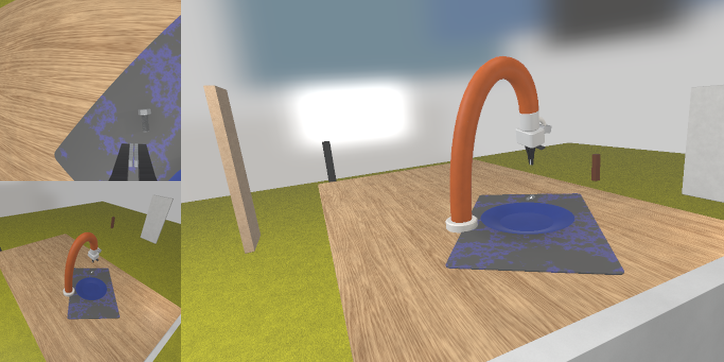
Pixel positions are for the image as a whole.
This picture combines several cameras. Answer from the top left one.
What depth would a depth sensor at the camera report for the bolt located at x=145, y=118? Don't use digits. Twenty centimetres
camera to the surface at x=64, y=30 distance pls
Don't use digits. Twenty-nine centimetres
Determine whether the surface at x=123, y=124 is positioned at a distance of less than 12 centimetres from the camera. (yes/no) No
